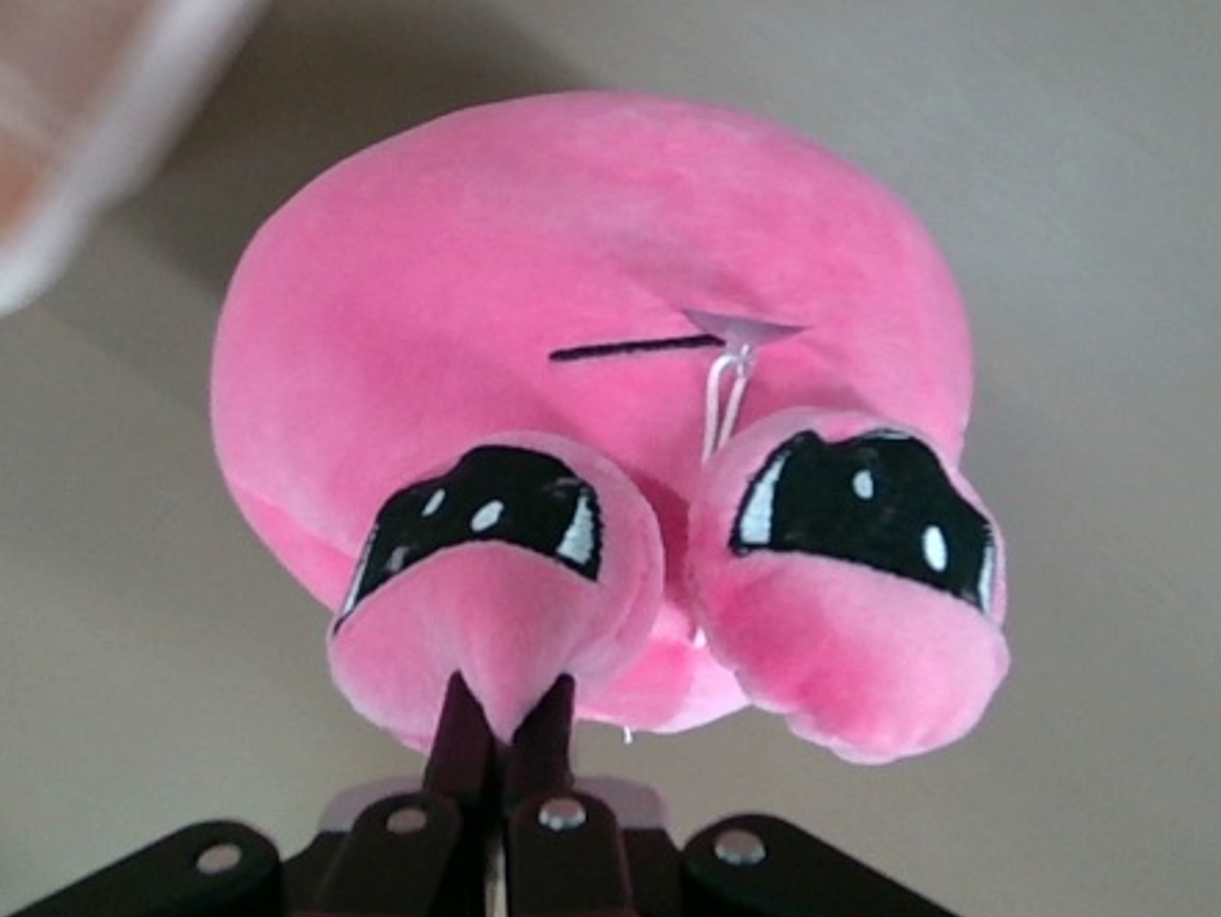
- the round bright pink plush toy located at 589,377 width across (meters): 0.165
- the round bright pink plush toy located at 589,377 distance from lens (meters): 0.214
